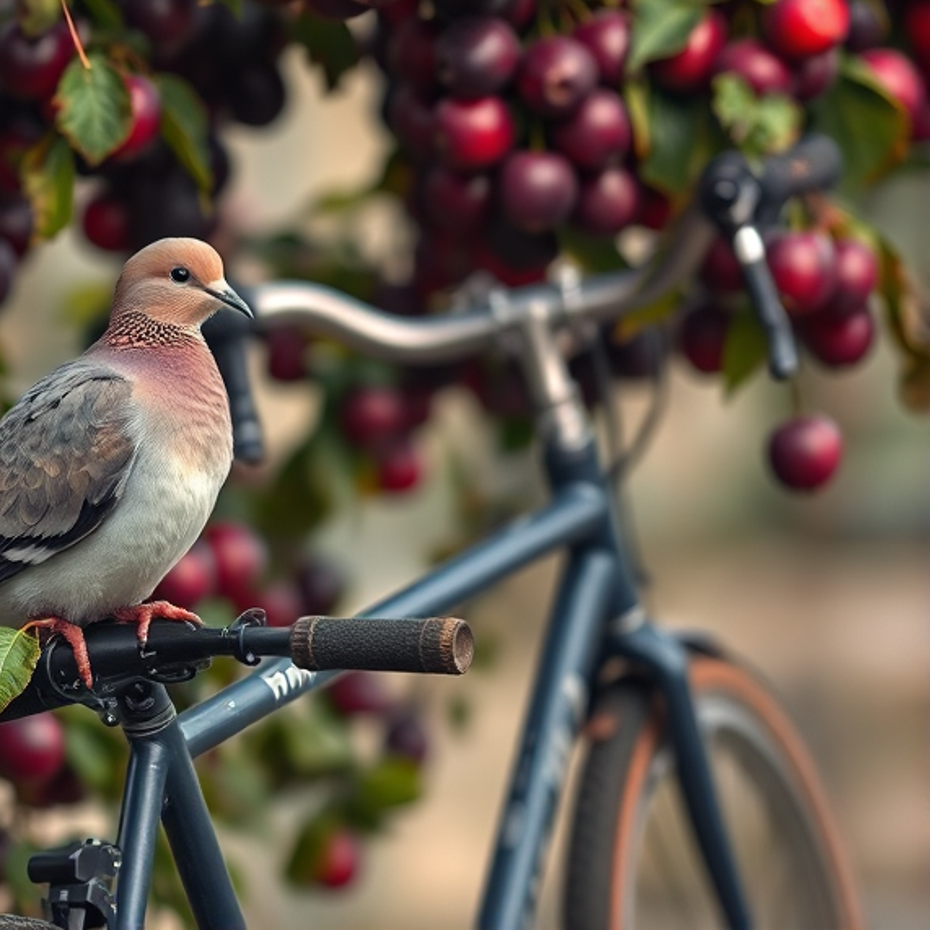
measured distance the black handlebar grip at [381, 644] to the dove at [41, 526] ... 0.18 m.
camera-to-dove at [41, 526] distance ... 1.29 m.
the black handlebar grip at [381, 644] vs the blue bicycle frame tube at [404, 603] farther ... The blue bicycle frame tube.
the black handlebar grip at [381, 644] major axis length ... 0.08 m.
